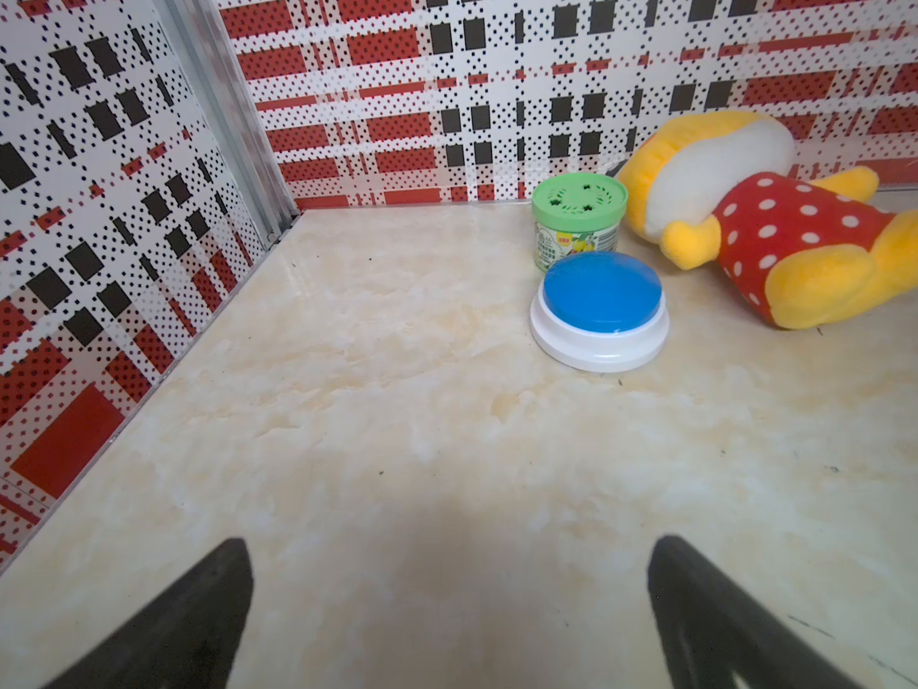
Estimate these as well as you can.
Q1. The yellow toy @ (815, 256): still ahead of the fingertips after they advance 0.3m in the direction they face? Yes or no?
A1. No

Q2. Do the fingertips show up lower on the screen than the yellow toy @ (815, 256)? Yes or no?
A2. Yes

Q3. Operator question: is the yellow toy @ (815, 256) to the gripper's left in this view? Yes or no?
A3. No

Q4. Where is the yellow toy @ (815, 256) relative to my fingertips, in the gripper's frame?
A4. 0.194m to the right, 0.021m up, 0.148m forward

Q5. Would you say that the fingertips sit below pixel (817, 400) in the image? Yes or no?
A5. Yes

